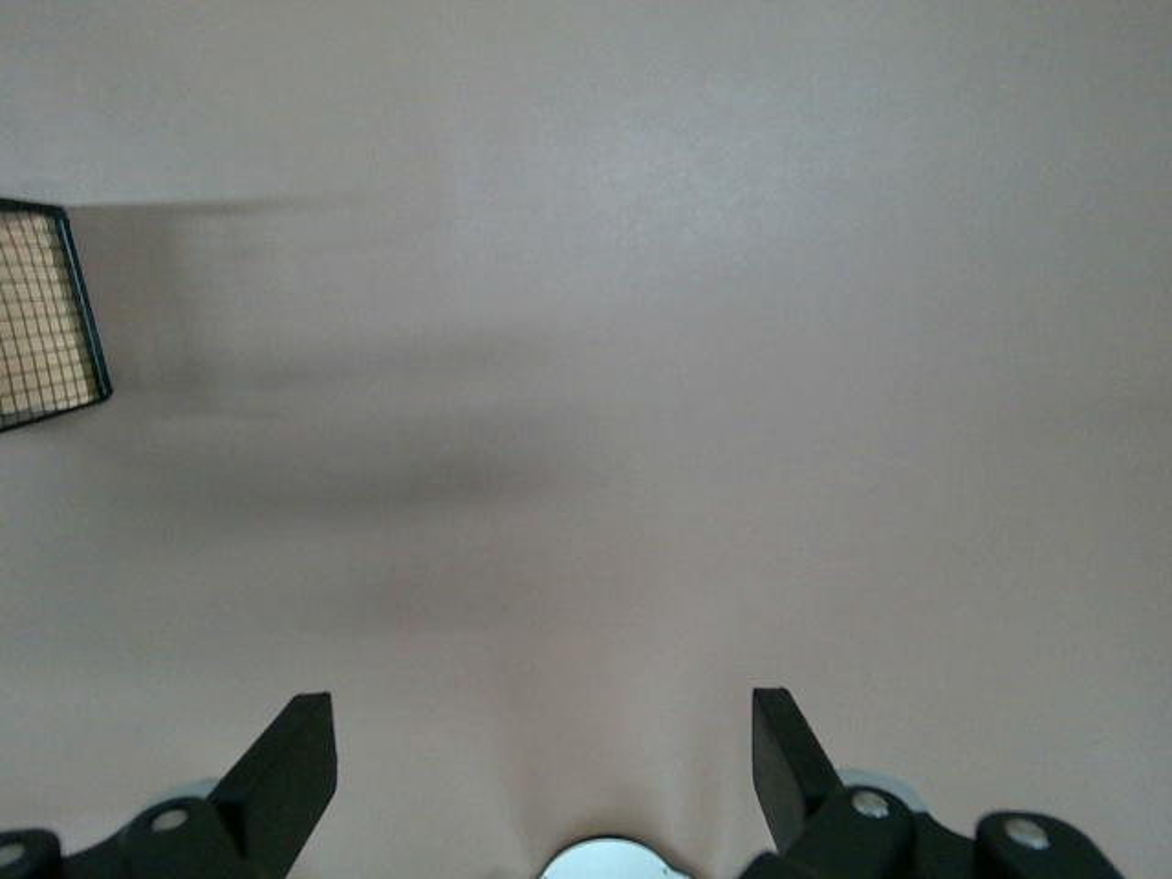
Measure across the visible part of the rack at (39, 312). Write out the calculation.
True span ≈ 17.0 cm
Edges: (55, 206), (55, 414)
Span in pixels = 414 - 206 = 208 px
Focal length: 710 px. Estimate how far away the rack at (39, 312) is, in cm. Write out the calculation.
Depth = focal length · true span / span in pixels = 710 · 17.0 / 208 = 58.0 cm
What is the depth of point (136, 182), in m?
0.563
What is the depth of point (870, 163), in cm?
57.3
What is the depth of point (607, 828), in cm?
73.8
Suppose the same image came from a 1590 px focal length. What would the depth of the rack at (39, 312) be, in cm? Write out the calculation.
Depth = focal length · true span / span in pixels = 1590 · 17.0 / 208 = 130.0 cm
